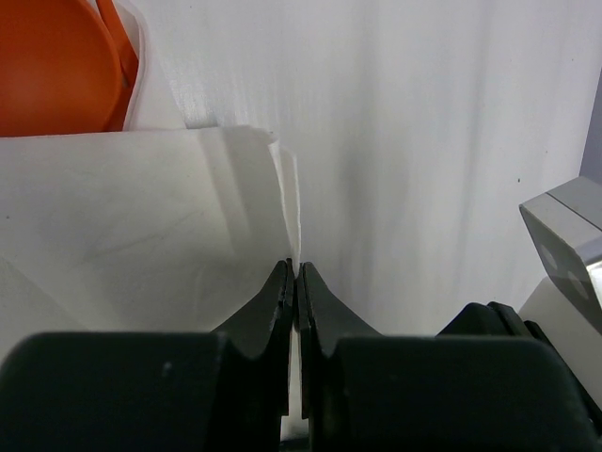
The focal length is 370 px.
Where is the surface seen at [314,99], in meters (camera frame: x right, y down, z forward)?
(0.006, -0.057, 0.164)

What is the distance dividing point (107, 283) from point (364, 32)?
15.6 cm

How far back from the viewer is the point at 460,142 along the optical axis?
0.250 m

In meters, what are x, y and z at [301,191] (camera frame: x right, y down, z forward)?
(0.000, -0.017, 0.172)

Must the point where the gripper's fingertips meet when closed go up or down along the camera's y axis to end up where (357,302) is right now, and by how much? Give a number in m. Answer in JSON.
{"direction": "down", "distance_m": 0.026}

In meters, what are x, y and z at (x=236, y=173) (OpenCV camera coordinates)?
(-0.027, -0.022, 0.151)

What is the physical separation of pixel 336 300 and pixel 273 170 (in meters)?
0.076

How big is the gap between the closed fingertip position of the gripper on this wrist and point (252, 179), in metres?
0.043

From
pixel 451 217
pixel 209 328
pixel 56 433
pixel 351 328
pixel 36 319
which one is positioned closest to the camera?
pixel 56 433

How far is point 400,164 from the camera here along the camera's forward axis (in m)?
0.214

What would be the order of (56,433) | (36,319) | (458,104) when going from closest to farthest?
(56,433) < (36,319) < (458,104)

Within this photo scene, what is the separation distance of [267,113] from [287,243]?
5.7cm

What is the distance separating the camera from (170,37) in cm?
12.2

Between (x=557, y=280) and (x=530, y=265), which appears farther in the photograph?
(x=530, y=265)

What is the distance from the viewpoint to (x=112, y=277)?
5.29 inches

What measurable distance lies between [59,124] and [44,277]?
50 mm

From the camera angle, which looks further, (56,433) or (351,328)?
(351,328)

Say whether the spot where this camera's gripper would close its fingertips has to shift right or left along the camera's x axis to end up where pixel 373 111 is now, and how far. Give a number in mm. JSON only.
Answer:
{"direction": "right", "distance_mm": 40}

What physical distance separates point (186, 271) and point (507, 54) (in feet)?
0.873

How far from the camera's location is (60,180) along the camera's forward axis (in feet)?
0.382

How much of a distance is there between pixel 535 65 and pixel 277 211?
27.0 centimetres

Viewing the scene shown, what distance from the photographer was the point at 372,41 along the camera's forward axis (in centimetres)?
17.8

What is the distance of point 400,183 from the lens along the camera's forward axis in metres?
0.218

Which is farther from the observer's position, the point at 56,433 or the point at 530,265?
the point at 530,265

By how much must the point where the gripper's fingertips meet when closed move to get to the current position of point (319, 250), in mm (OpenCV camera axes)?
(12, -7, 39)

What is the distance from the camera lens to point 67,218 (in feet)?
0.398

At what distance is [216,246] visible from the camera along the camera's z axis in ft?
0.511
